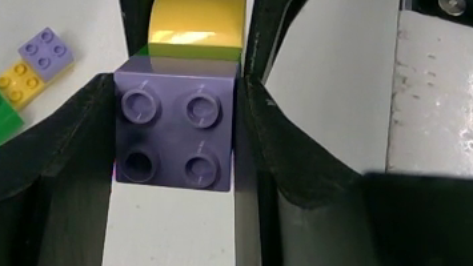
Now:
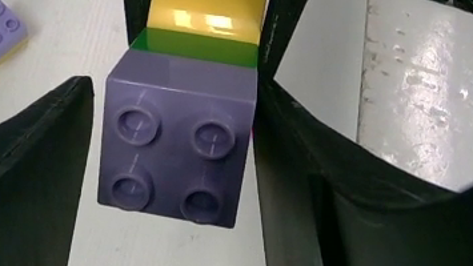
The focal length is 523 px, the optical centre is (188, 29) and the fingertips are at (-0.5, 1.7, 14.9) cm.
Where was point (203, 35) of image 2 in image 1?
[195, 44]
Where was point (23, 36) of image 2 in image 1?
[69, 61]
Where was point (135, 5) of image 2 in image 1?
[132, 25]
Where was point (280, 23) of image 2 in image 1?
[261, 39]
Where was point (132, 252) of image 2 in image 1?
[165, 261]
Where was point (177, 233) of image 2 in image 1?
[206, 245]
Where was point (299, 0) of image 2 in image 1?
[274, 18]
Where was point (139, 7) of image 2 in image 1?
[135, 26]
